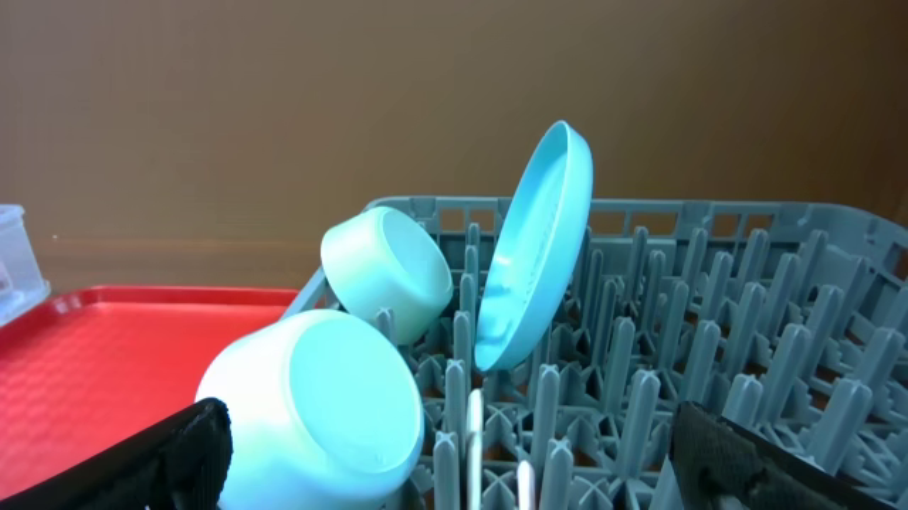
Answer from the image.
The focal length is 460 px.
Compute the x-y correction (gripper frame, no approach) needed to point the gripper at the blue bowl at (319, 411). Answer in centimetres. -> Left by 5.9 cm, then down by 8.0 cm
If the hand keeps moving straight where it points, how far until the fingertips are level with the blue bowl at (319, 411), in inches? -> Approx. 3.4 in
